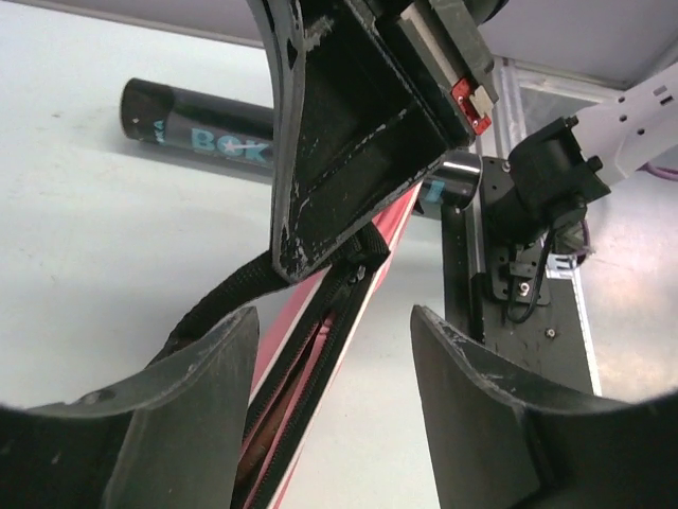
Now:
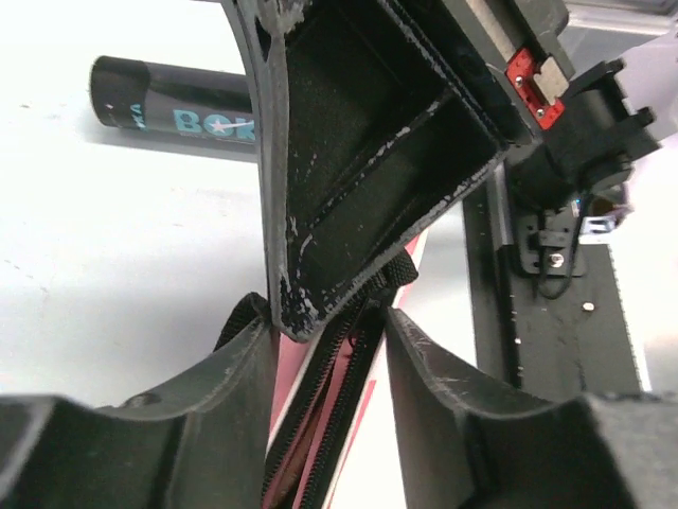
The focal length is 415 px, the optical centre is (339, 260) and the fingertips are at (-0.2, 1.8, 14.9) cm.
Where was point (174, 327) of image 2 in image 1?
[168, 317]
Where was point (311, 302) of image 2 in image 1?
[303, 250]
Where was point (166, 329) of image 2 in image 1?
[161, 319]
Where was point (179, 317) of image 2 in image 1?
[173, 309]
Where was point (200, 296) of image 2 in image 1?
[196, 293]
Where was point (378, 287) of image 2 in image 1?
[355, 251]
